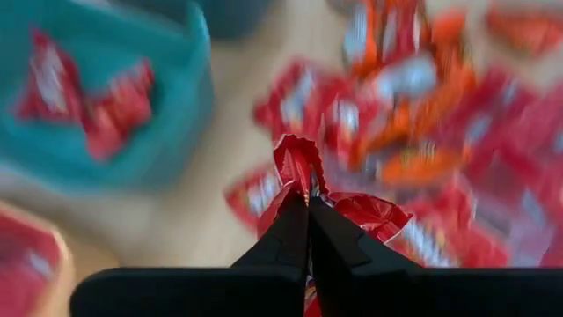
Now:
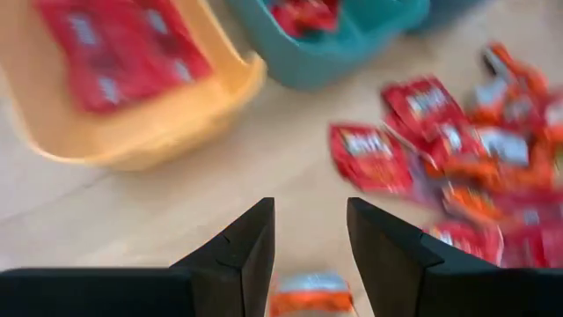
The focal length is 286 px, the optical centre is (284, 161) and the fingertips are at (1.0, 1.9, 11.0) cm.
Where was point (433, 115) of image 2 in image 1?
[314, 106]
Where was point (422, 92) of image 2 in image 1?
[292, 87]
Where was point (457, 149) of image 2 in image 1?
[356, 127]
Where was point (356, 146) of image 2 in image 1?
[256, 203]
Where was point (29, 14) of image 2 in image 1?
out of view
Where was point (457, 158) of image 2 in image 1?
[364, 133]
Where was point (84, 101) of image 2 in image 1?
out of view
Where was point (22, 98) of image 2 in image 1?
out of view
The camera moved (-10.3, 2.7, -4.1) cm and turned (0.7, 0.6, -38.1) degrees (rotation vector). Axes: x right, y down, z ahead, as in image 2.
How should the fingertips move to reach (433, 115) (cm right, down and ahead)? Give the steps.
Same point in image 1: (314, 106)
Lens distortion: small
With the camera's turn undone = (314, 106) rotated by (-0.7, -0.6, 38.1) degrees = (337, 139)
Shift in x = 337 − 433 = -96 px
Pixels from centre = 337 − 284 = 53 px
Depth = (focal length × move right − pixels from centre × move ahead) ÷ shift = (286 × (-10.3) − 53 × (-4.1)) ÷ (-96) = (-2945.8 − (-217.3)) ÷ (-96) = -2728.5 ÷ (-96) = 28.4 cm
Right of the camera = (x − centre x) × depth ÷ focal length = (433 − 284) × 28.4 ÷ 286 = 14.8 cm
Down from the camera = (y − centre y) × depth ÷ focal length = (115 − 161) × 28.4 ÷ 286 = -4.6 cm
Offset = (right, down, depth) − fingertips = (14.8, -4.6, 28.4) − (1.0, 1.9, 11.0) = (13.8, -6.5, 17.4) cm
Would closing now pinch that exact spot? no
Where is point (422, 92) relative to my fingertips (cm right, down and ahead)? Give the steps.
Same point in image 1: (292, 87)
Lens distortion: small
With the camera's turn undone = (292, 87) rotated by (-0.7, -0.6, 38.1) degrees = (332, 110)
Shift in x = 332 − 422 = -90 px
Pixels from centre = 332 − 284 = 48 px
Depth = (focal length × move right − pixels from centre × move ahead) ÷ shift = (286 × (-10.3) − 48 × (-4.1)) ÷ (-90) = (-2945.8 − (-196.8)) ÷ (-90) = -2749 ÷ (-90) = 30.5 cm
Right of the camera ≈ 15.0 cm
Down from the camera ≈ -7.4 cm
Offset = (right, down, depth) − fingertips = (15.0, -7.4, 30.5) − (1.0, 1.9, 11.0) = (14.0, -9.3, 19.5) cm
Would closing now pinch that exact spot? no
